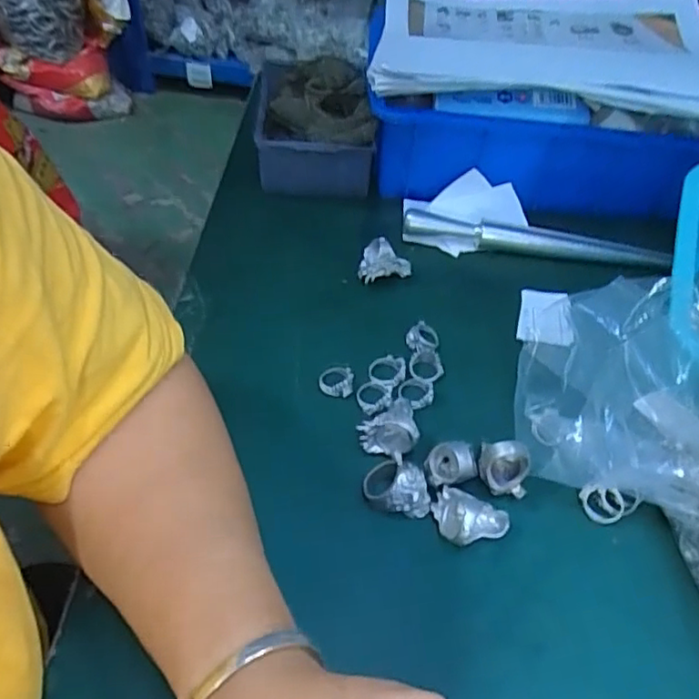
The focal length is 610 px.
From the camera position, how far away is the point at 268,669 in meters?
0.203

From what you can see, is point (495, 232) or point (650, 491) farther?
point (495, 232)

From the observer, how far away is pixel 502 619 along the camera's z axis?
0.996 ft

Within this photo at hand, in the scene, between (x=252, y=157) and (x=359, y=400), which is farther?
(x=252, y=157)

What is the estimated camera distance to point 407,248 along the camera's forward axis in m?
0.487

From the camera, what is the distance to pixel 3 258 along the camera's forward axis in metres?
0.186

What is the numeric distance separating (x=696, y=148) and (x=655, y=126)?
44 mm

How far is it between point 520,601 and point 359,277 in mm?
240

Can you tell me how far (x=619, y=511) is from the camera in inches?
13.31

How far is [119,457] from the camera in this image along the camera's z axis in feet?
0.868

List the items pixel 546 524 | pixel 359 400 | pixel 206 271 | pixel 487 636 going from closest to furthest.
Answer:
pixel 487 636 < pixel 546 524 < pixel 359 400 < pixel 206 271

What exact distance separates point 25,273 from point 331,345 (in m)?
0.240

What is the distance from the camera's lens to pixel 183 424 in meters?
0.285

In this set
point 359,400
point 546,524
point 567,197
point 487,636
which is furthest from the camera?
point 567,197

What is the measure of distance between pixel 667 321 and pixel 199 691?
0.297m

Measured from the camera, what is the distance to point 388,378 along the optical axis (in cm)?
39.1

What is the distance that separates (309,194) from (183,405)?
0.892 ft

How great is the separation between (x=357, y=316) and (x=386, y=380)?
0.210 feet

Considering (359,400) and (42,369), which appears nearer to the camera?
(42,369)

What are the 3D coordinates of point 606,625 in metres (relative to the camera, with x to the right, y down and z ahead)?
(0.128, 0.137, 0.301)

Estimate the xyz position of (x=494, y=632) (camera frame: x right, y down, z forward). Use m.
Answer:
(0.072, 0.139, 0.301)

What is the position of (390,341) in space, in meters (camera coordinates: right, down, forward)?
(0.028, -0.006, 0.412)

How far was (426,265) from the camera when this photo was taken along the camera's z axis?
47.6 cm
